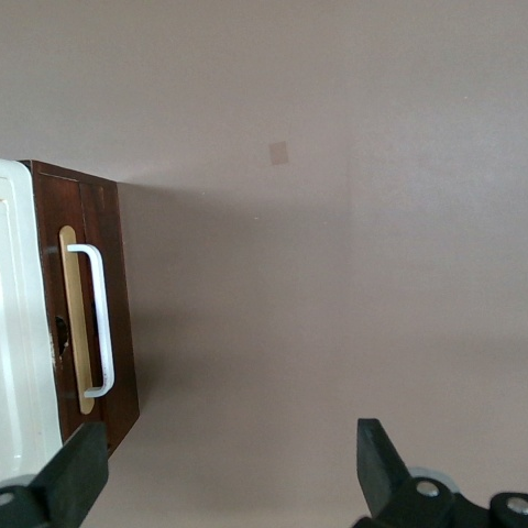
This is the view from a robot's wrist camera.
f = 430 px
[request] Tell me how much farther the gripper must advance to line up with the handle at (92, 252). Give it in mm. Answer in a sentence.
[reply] The forward distance from the fingertips along the tool axis to the handle at (92, 252) is 313 millimetres.
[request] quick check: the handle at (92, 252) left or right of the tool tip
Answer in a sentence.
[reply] From the hand's current position, the handle at (92, 252) is to the left.
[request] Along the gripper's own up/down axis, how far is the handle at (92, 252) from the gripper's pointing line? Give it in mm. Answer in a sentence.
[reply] Aligning the fingers with the handle at (92, 252), as seen in the wrist camera, takes a vertical move of 20 millimetres up.
